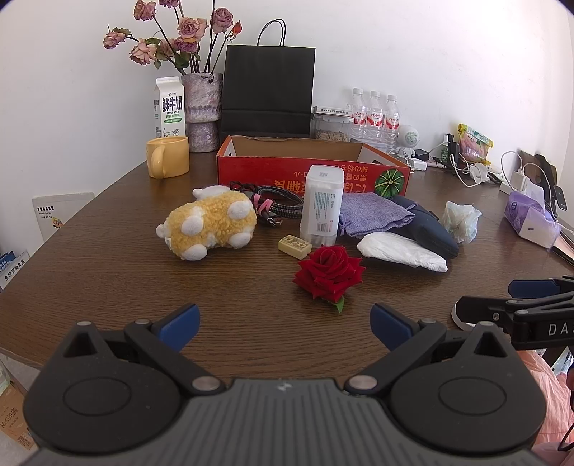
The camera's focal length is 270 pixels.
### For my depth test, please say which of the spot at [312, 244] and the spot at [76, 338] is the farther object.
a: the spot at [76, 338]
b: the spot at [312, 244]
b

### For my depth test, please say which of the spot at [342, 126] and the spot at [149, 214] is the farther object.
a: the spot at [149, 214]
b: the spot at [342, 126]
b

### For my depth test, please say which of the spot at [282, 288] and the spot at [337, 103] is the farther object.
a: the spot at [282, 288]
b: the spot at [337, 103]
b

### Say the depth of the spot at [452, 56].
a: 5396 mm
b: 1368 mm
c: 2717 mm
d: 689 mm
d

